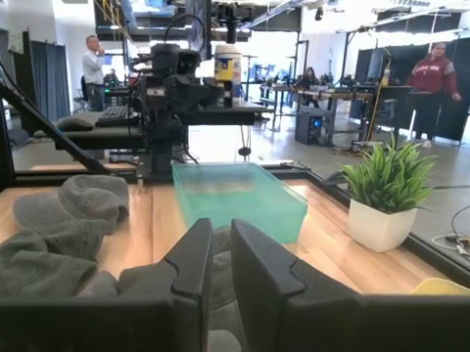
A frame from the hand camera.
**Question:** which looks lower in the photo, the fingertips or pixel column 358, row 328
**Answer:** pixel column 358, row 328

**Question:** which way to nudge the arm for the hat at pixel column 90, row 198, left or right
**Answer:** left

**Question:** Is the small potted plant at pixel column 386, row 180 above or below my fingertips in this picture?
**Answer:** above

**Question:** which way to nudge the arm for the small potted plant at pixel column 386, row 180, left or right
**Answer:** right

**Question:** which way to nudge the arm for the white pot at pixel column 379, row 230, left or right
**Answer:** right

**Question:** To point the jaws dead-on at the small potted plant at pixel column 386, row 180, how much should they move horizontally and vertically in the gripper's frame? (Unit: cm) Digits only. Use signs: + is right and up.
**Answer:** 26.1, -10.5

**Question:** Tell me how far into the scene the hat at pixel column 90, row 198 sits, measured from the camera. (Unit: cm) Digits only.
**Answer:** 48.4

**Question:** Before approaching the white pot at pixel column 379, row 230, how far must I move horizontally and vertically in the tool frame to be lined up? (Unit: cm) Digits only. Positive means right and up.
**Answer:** 26.0, -17.8

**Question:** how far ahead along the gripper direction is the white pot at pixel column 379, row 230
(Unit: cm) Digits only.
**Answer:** 31.0

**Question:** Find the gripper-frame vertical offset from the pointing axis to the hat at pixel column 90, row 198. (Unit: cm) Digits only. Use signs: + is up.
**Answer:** -14.4

